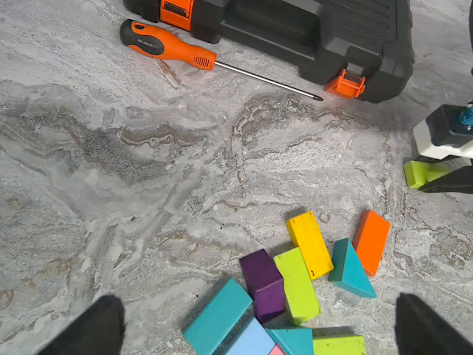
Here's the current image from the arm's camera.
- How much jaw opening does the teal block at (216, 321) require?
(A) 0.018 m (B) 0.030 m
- B
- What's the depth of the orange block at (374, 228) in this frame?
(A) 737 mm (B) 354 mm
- B
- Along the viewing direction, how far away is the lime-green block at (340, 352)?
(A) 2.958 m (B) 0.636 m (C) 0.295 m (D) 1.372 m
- C
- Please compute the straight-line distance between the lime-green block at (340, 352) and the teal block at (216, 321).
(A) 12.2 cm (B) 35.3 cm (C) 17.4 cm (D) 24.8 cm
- A
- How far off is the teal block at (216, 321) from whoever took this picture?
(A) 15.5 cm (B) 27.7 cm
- B
